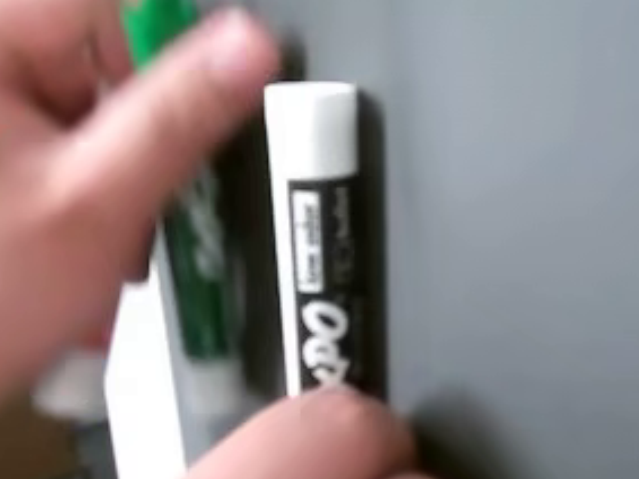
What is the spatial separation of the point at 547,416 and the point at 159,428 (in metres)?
0.267

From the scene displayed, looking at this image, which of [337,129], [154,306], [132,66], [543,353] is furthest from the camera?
[154,306]

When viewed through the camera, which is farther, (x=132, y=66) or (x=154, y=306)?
(x=154, y=306)

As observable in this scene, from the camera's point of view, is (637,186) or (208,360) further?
(208,360)

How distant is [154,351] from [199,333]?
4.76 inches

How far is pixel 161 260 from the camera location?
12.27 inches

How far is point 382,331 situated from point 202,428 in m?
0.152

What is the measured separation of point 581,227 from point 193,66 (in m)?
0.100

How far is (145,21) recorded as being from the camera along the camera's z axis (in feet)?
0.698

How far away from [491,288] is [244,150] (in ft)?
0.340

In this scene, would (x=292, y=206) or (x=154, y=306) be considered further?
(x=154, y=306)

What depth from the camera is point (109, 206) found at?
0.182m

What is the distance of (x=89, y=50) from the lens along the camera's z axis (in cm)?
22.6

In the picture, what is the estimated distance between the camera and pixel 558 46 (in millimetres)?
116

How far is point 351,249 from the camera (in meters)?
0.168

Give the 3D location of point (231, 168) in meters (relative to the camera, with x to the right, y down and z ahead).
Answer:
(-0.025, -0.020, 0.235)

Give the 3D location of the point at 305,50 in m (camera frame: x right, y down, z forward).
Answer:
(-0.003, -0.044, 0.187)

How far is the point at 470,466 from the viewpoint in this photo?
156mm

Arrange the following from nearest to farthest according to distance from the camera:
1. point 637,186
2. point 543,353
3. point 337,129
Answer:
point 637,186 < point 543,353 < point 337,129

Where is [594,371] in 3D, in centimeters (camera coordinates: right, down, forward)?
(4.4, 2.1, 12.0)

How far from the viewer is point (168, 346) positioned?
33.2 cm

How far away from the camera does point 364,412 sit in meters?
0.145
